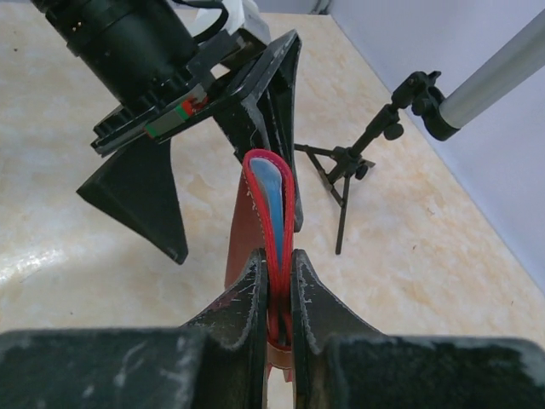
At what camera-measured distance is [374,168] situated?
1.919 feet

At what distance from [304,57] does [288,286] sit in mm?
624

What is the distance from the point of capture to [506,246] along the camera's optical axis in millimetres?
614

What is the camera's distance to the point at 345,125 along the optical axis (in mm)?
614

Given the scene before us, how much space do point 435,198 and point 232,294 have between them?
1.914 ft

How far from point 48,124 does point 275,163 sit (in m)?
0.36

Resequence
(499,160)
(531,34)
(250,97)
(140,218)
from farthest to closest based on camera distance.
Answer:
(499,160)
(531,34)
(140,218)
(250,97)

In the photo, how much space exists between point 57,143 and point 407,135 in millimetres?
552

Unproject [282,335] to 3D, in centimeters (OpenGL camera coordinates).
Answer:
(0.3, -4.3, -12.0)

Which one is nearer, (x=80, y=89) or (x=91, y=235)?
(x=91, y=235)

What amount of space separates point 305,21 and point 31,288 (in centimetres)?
66.1

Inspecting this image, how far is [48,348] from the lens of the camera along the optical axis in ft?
0.11

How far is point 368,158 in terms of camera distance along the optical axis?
0.59 metres

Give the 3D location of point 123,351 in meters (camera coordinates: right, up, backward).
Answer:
(-0.013, -0.013, -0.033)

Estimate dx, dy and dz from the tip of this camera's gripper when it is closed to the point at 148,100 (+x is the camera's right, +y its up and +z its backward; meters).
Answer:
(-0.067, 0.074, -0.041)

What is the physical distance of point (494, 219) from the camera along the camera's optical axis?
63.4 centimetres

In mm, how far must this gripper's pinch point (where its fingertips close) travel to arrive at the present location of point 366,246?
369

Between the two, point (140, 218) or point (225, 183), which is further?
point (225, 183)

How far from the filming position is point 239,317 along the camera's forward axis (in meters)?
0.08

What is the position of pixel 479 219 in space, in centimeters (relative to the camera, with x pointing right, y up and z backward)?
(36.2, -2.6, -62.3)

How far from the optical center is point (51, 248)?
352 mm

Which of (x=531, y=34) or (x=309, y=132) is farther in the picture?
(x=309, y=132)

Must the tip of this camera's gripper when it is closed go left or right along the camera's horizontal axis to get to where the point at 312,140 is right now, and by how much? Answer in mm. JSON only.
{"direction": "right", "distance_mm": 57}

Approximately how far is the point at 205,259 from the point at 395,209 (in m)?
0.31

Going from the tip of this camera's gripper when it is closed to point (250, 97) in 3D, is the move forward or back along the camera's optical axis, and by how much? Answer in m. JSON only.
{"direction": "forward", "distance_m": 0.020}

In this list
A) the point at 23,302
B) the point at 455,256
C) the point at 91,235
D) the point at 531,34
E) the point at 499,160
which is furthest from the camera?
the point at 499,160

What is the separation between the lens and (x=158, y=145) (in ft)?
0.87
